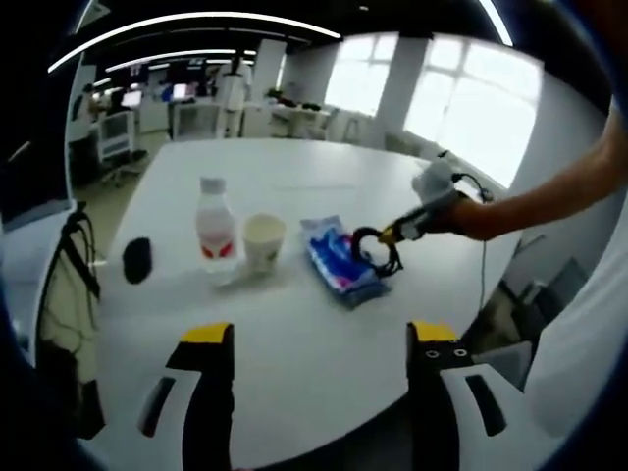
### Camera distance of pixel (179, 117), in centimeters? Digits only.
132.9

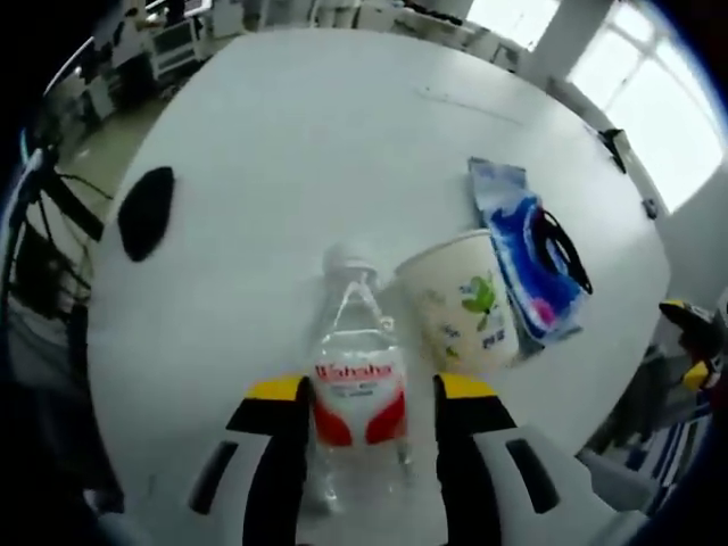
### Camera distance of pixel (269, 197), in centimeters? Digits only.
19.3

